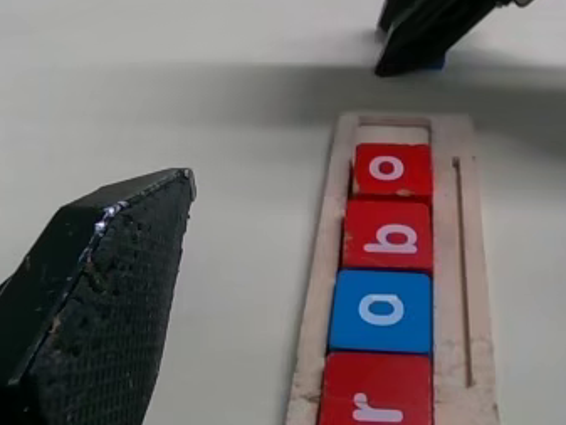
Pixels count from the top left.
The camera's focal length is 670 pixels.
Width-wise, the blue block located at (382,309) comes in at 1.2 in.
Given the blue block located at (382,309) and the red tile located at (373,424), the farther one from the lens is the blue block.
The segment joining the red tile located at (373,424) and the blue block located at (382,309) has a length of 1.5 in.
